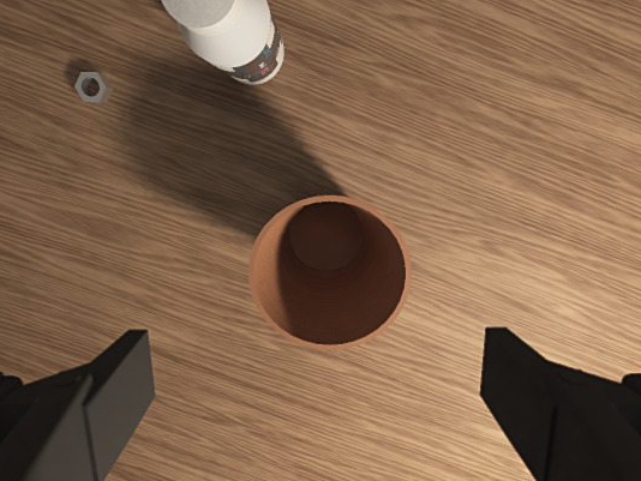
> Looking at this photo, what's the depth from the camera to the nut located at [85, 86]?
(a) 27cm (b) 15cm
a
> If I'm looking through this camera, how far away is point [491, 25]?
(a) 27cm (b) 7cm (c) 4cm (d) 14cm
a
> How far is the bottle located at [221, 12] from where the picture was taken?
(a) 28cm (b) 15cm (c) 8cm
b
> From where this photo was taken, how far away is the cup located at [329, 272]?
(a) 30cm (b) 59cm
a
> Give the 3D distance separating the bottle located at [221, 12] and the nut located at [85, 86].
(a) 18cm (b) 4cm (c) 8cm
a
